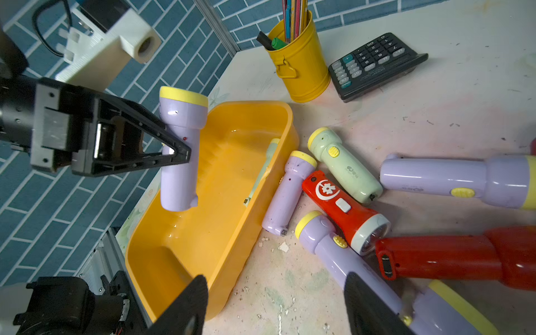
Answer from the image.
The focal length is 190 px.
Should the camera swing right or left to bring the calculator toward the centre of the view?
right
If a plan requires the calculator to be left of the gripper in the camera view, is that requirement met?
no
